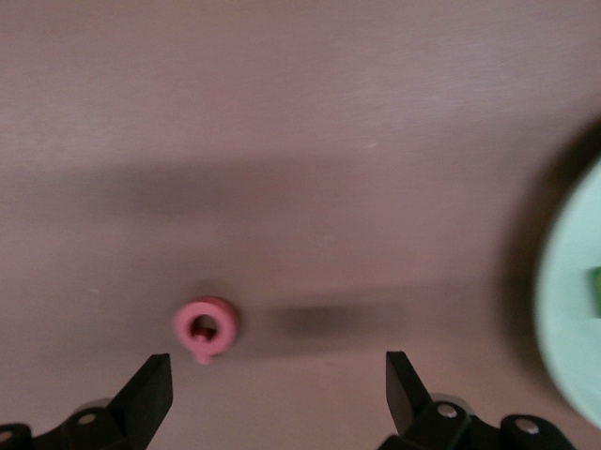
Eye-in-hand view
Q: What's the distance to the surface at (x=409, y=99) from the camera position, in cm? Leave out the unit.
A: 17.9
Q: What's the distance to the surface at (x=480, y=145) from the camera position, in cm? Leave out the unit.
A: 18.2
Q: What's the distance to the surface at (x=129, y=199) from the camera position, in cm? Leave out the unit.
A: 19.5
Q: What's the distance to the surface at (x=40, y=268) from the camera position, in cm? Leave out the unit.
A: 20.6
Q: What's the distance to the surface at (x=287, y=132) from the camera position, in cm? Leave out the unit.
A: 18.4
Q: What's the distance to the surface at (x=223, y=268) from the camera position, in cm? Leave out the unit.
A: 20.2
